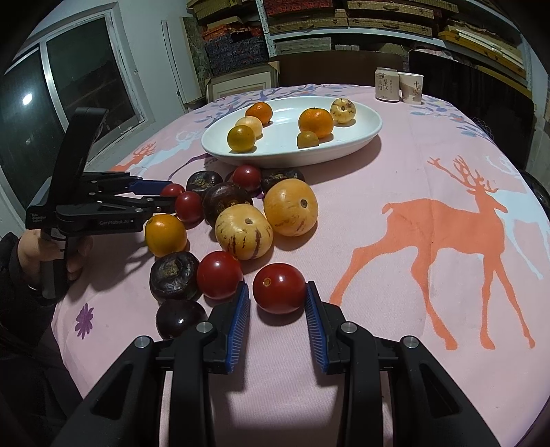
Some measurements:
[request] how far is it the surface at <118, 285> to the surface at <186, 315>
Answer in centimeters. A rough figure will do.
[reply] 11 cm
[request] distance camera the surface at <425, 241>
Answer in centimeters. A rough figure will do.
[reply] 13 cm
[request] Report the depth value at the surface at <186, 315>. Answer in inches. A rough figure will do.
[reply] 4 in
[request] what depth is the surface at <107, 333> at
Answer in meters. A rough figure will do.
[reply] 0.12 m
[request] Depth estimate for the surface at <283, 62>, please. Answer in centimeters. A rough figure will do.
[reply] 110 cm
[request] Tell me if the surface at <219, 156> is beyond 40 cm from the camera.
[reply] no
